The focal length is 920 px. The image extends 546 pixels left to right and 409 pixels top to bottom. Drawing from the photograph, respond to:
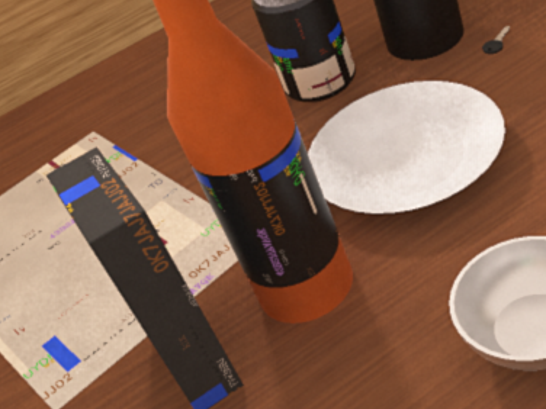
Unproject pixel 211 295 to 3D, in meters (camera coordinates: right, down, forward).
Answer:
(-0.048, 0.072, 0.746)

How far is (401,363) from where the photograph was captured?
2.078ft

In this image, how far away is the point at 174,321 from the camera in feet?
1.994

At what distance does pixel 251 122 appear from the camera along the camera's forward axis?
578 millimetres

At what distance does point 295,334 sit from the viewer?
686 mm

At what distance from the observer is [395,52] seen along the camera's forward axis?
0.909 meters

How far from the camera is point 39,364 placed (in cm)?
75.1

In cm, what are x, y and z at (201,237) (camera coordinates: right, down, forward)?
(-6.1, 2.8, 80.4)

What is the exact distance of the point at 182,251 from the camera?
79.7cm

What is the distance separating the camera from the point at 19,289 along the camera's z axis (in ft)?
2.724

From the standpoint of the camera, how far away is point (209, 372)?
2.111 ft
